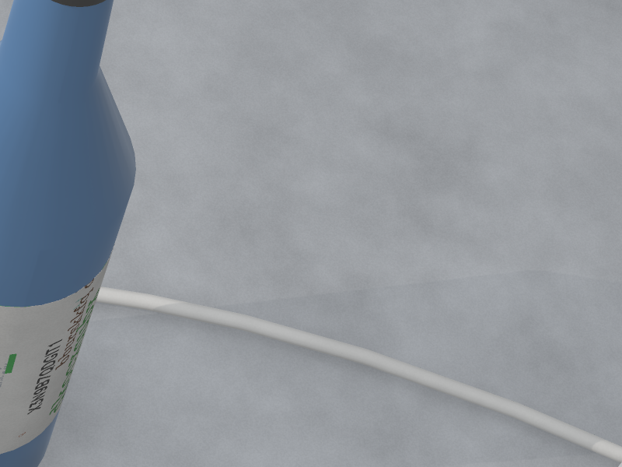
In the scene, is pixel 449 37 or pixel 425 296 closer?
pixel 425 296

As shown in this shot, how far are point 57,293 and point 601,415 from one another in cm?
31.4

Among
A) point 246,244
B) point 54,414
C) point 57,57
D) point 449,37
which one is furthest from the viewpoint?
point 449,37

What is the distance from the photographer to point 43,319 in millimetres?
758

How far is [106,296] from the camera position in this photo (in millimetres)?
929

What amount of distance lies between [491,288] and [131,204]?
0.167 m

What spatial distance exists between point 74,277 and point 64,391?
0.107 metres

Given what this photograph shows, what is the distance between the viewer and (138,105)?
39.27 inches

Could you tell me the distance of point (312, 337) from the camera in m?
0.943

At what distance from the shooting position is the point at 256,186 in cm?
98.9

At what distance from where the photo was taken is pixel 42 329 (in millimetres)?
765

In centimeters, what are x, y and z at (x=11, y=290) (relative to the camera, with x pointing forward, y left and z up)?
(73.7, 10.1, -1.9)

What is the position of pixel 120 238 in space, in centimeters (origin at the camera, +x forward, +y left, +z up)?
(95.5, 8.3, -0.2)

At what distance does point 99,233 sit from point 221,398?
20.9 centimetres

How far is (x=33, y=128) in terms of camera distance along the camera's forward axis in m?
0.692

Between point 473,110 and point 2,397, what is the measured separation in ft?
1.098

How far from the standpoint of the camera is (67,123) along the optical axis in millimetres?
695

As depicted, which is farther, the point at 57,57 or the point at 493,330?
the point at 493,330

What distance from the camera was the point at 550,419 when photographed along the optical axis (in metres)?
0.951

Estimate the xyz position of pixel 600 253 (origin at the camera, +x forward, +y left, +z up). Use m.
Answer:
(1.018, -0.135, -0.009)

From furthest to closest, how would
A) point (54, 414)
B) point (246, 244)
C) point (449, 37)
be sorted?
point (449, 37)
point (246, 244)
point (54, 414)

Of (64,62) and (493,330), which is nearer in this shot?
(64,62)
